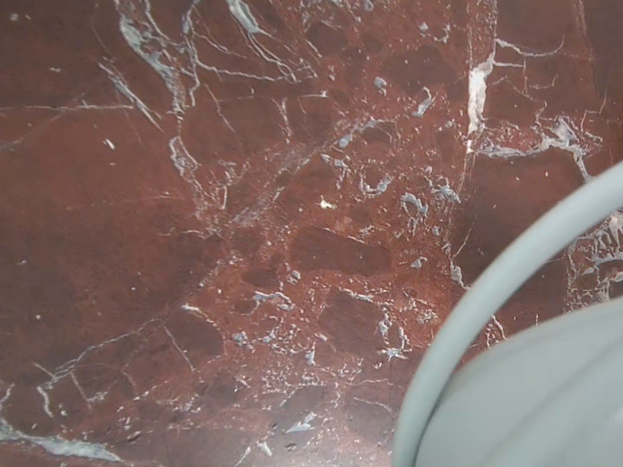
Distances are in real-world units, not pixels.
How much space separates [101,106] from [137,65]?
2.4 centimetres

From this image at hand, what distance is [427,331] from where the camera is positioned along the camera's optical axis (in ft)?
0.750

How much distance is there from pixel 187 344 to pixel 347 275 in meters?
0.086

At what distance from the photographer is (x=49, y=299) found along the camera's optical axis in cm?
22.4

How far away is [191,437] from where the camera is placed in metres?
0.227

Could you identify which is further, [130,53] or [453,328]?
[130,53]

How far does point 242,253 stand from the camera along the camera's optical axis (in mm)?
225

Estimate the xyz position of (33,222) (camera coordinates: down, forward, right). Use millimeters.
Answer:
(-3, 223, -121)

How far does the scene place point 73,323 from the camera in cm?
22.5

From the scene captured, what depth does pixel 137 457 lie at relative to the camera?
0.744ft

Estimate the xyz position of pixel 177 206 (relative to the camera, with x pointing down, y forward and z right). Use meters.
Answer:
(-0.011, 0.224, -0.062)

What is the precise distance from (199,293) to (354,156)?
4.02 inches

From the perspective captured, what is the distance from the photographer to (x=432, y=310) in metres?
0.228

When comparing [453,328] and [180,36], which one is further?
[180,36]

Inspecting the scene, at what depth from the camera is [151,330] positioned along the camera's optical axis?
0.225 metres

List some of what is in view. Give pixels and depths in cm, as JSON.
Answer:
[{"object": "white headband", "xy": [518, 256], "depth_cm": 6.6}]

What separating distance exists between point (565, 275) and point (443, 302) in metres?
0.083
